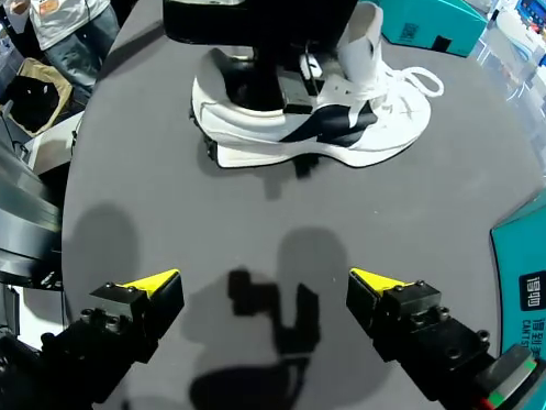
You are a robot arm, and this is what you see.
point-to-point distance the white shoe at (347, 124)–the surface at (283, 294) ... 7 in
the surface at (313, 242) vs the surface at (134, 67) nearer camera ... the surface at (313, 242)
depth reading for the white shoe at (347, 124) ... 8 in
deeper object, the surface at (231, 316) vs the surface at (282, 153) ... the surface at (282, 153)
